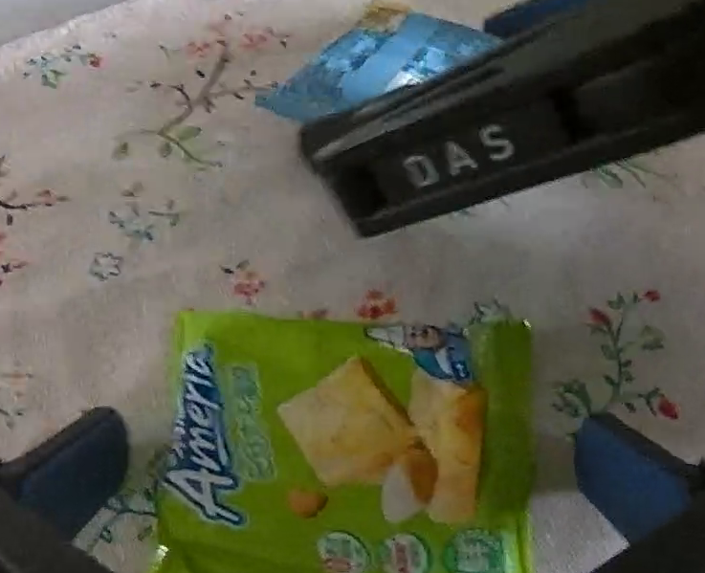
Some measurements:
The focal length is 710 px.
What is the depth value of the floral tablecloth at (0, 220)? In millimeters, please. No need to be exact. 186
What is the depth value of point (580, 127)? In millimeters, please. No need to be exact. 102
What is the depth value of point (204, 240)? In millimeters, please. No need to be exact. 183
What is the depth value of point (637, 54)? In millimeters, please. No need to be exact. 90
